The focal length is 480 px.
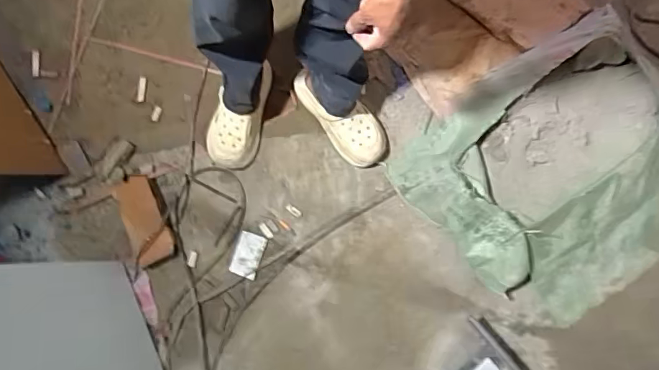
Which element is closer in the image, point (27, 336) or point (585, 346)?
point (27, 336)

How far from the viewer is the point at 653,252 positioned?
42.37 inches

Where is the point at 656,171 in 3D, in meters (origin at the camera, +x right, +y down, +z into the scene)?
(0.719, -0.031, 1.068)

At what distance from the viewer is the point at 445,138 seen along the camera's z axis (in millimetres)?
1090

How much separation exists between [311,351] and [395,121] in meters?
0.565

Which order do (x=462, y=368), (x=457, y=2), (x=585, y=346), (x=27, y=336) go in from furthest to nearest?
(x=457, y=2), (x=585, y=346), (x=462, y=368), (x=27, y=336)

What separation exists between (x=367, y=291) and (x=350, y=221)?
16.1 centimetres

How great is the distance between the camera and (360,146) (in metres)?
1.091

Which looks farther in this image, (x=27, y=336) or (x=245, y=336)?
(x=245, y=336)

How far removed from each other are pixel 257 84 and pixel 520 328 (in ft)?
2.514

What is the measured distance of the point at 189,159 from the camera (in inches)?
44.92

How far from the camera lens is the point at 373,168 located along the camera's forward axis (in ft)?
3.708

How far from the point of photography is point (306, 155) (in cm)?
114.2

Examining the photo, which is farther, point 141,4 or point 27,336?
point 141,4

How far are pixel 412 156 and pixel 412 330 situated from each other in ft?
1.283

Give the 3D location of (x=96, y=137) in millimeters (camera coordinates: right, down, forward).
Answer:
(-559, -114, 1138)

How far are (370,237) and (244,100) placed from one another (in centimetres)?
41.2

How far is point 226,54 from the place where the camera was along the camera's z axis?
0.914 meters

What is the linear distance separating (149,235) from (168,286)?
12.1 centimetres

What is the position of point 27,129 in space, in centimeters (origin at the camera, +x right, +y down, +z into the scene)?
(-68.4, -12.6, 107.1)

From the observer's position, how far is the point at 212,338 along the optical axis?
102.9 cm

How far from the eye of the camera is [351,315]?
1.032 m

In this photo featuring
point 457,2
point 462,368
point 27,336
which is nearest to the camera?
point 27,336
